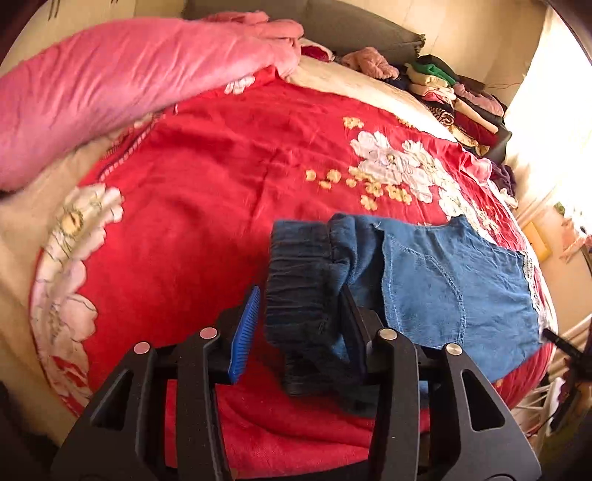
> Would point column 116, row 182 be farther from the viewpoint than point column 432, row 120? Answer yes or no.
No
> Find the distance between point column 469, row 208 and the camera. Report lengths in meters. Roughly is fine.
0.37 metres
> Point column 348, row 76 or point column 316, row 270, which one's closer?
Point column 316, row 270
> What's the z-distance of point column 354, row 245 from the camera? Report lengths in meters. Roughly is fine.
0.14 metres
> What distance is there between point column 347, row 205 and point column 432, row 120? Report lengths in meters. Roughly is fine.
1.14 metres
